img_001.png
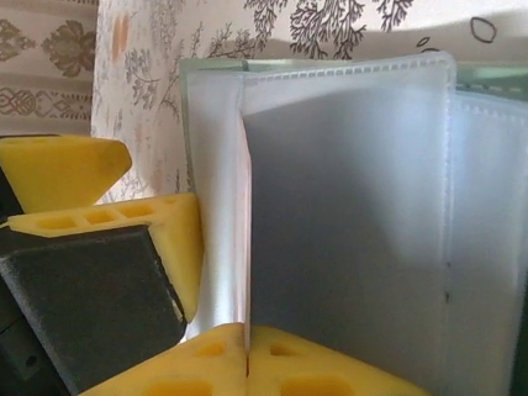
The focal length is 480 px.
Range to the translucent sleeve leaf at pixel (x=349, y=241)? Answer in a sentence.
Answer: The translucent sleeve leaf at pixel (x=349, y=241) is at a depth of 94 millimetres.
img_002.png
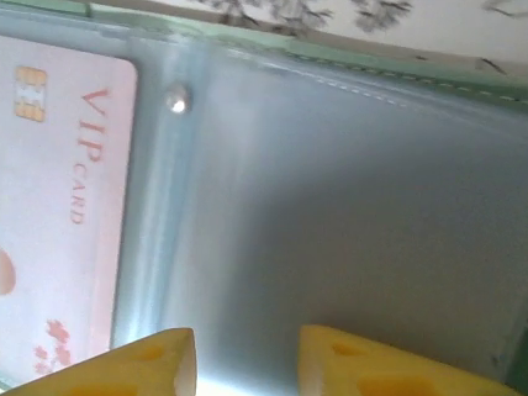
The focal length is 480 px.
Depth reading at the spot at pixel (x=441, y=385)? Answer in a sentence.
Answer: The spot at pixel (x=441, y=385) sits 70 millimetres from the camera.
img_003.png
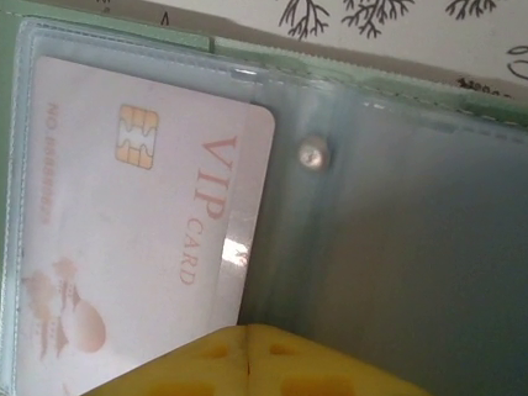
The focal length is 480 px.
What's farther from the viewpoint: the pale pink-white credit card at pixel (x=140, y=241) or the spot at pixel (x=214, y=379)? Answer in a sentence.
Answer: Looking at the pale pink-white credit card at pixel (x=140, y=241) and the spot at pixel (x=214, y=379), the one further back is the pale pink-white credit card at pixel (x=140, y=241).
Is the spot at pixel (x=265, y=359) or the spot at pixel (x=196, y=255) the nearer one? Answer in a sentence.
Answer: In the depth comparison of the spot at pixel (x=265, y=359) and the spot at pixel (x=196, y=255), the closer one is the spot at pixel (x=265, y=359).
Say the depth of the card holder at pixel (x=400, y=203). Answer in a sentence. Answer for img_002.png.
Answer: Measured from the camera, the card holder at pixel (x=400, y=203) is 87 millimetres away.
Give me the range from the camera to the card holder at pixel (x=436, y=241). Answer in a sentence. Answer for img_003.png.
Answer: The range from the camera to the card holder at pixel (x=436, y=241) is 80 millimetres.
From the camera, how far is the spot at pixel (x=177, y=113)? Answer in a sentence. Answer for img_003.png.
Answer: Along the camera's viewing axis, the spot at pixel (x=177, y=113) is 92 millimetres out.
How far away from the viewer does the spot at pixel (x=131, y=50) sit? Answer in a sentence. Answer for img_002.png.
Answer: The z-distance from the camera to the spot at pixel (x=131, y=50) is 100 millimetres.
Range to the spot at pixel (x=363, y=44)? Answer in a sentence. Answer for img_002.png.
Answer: The spot at pixel (x=363, y=44) is at a depth of 85 millimetres.
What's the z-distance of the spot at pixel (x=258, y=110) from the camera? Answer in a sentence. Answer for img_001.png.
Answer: In camera coordinates, the spot at pixel (x=258, y=110) has a depth of 115 millimetres.
